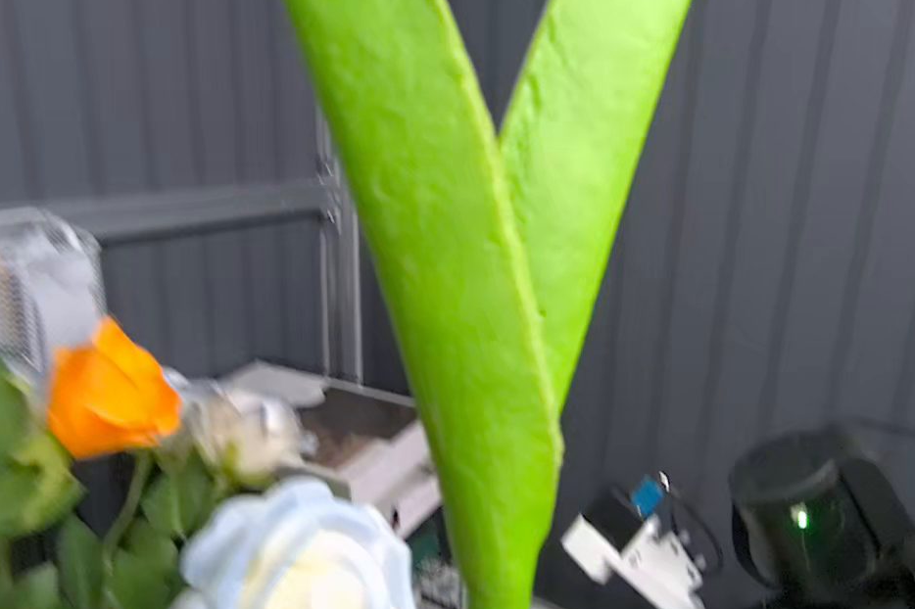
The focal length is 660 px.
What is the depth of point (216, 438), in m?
0.401
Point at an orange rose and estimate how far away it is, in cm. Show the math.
Pixel: (115, 408)
Edges: (71, 348), (138, 446)
Size in pixels = sqrt((138 - 71)^2 + (446 - 348)^2) = 119 px
Physical size ≈ 5.5 cm
Distance from the camera = focal length * physical size / size in pixels = 660 * 5.5 / 119 = 30.5 cm
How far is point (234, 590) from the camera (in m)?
0.206
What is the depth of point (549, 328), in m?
0.076
